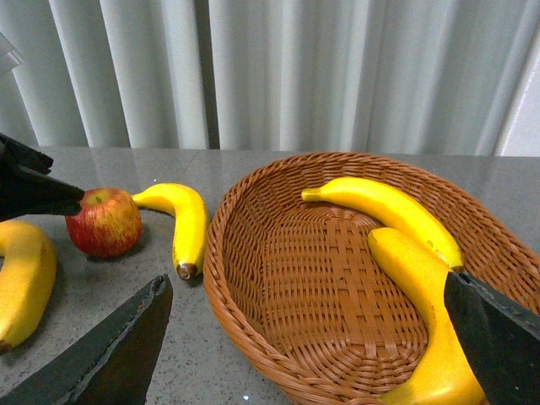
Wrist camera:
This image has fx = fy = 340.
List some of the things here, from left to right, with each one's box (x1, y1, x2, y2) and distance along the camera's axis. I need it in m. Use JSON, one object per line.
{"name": "yellow banana", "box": [0, 219, 57, 354], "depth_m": 0.285}
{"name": "red apple", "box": [65, 188, 143, 258], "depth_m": 0.329}
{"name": "yellow banana", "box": [132, 183, 209, 280], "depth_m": 0.373}
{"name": "brown wicker basket", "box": [204, 153, 540, 405], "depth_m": 0.307}
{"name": "yellow banana", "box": [301, 177, 463, 268], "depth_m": 0.364}
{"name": "yellow banana", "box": [368, 228, 485, 405], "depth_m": 0.186}

